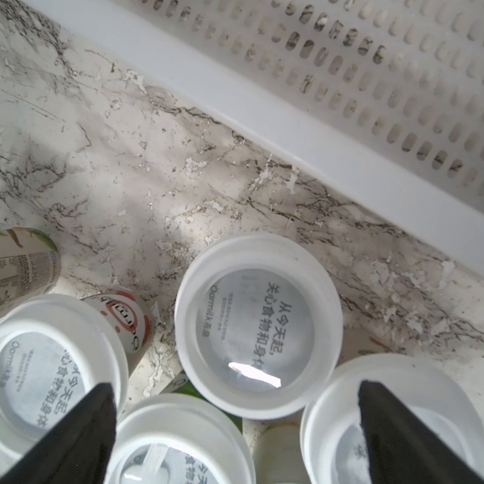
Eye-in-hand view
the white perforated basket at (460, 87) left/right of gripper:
right
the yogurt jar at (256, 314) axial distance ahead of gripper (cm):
3.4
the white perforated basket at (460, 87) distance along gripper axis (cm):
12.5
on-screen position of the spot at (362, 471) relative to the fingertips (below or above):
below
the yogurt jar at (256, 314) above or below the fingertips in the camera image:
above
